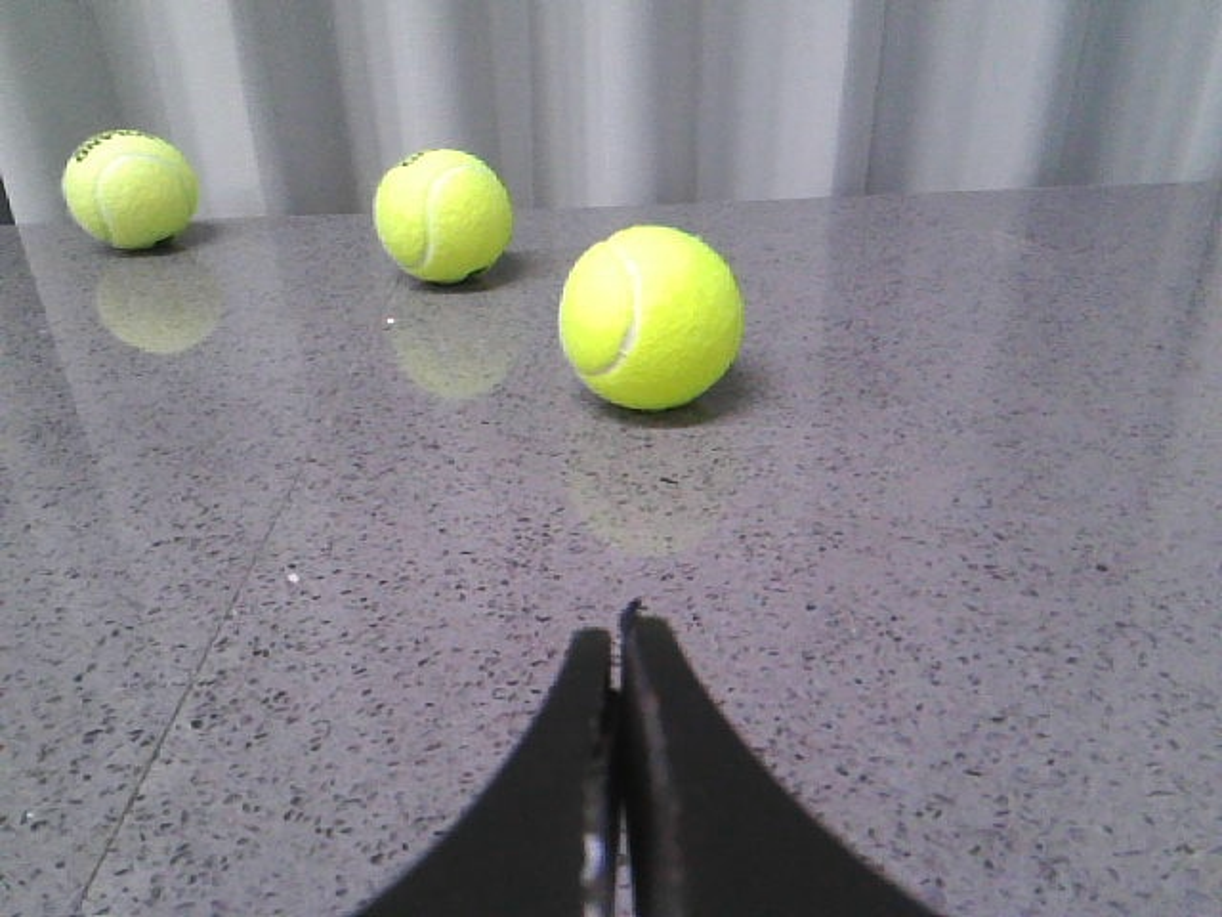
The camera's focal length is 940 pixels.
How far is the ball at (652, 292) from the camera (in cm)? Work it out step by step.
Physical span ≈ 6.5 cm
Edge pixels: (652, 226), (652, 409)
Span in pixels = 409 − 226 = 183 px
Distance = focal length × physical span / span in pixels = 940 × 6.5 / 183 = 33.4 cm
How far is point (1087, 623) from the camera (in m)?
0.237
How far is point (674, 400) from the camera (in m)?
0.334
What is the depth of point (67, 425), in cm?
35.1
